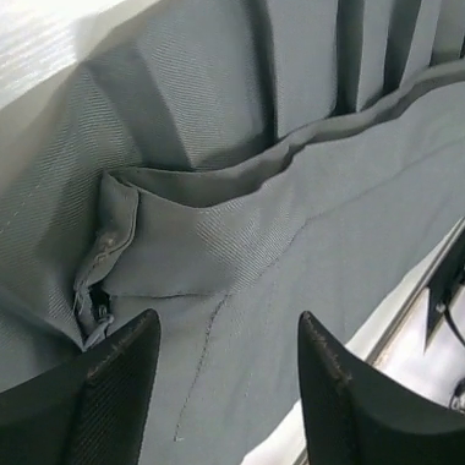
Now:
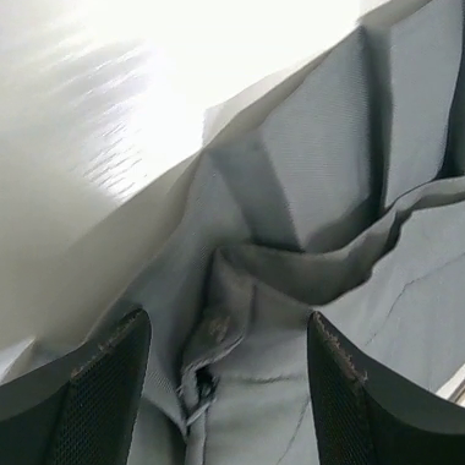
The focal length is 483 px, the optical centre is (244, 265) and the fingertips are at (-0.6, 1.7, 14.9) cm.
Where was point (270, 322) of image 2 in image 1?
[159, 227]
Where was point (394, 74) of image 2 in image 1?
out of view
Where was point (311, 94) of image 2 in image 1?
[189, 13]
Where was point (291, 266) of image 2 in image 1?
[183, 183]
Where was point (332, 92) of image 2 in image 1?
[212, 15]
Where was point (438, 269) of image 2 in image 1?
[339, 207]
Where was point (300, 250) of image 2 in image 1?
[191, 169]
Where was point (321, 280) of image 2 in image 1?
[212, 193]
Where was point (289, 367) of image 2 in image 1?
[188, 282]
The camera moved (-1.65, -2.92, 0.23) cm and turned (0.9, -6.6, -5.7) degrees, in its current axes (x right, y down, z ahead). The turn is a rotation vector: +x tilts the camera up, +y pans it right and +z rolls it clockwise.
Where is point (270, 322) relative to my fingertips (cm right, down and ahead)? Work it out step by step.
Same point in image 1: (159, 227)
Lens distortion: small
Corrected for the turn = (159, 227) rotated by (-0.9, 6.6, 5.7) degrees = (219, 230)
Parallax in y = 230 - 322 = -92 px
Pixels from centre = 230 - 265 = -35 px
Depth = (focal length · move down - pixels from centre · move ahead) / parallax = (483 · (-2.92) - (-35) · 0.23) / (-92) = (-1410.36 - (-8.05)) / (-92) = -1402.31 / (-92) = 15.2 cm
Right of the camera = (x - centre x) · depth / focal length = (270 - 244) · 15.2 / 483 = 0.8 cm
Down from the camera = (y - centre y) · depth / focal length = (322 - 265) · 15.2 / 483 = 1.8 cm
Offset = (right, down, depth) - fingertips = (0.8, 1.8, 15.2) - (-0.6, 1.7, 14.9) = (1.4, 0.1, 0.3) cm
Would the fingertips close on that exact spot? yes
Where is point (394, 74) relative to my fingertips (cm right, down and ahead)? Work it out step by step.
Same point in image 1: out of view, so can't triangulate
Depth ≈ 18.0 cm
Right of the camera = (x - centre x) · depth / focal length = (394 - 244) · 18.0 / 483 = 5.6 cm
Down from the camera = (y - centre y) · depth / focal length = (74 - 265) · 18.0 / 483 = -7.1 cm
Offset = (right, down, depth) - fingertips = (5.6, -7.1, 18.0) - (-0.6, 1.7, 14.9) = (6.2, -8.8, 3.1) cm
Would the fingertips close on that exact spot? no
